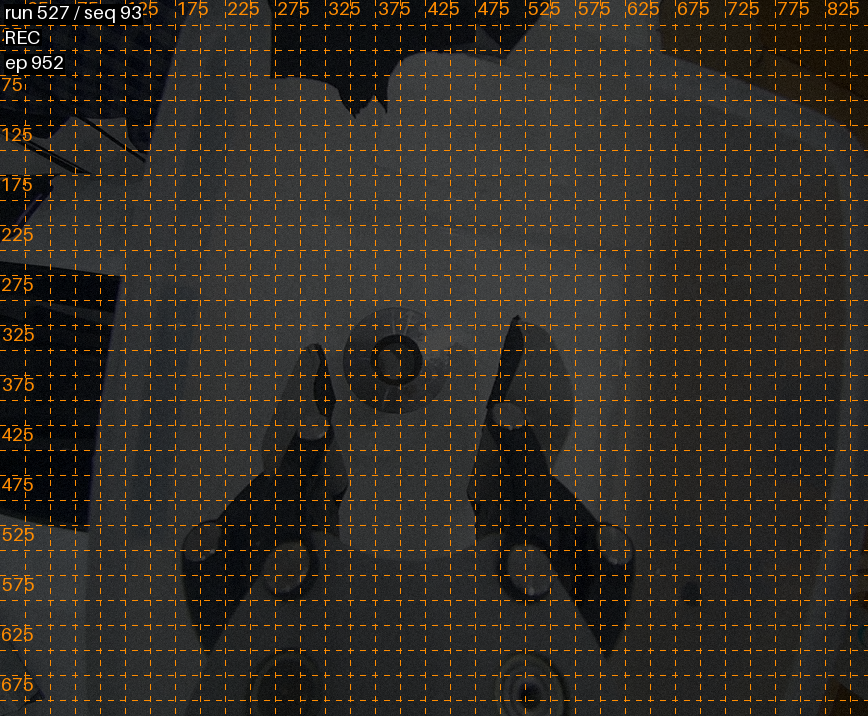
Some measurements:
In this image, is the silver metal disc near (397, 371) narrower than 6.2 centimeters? Yep.
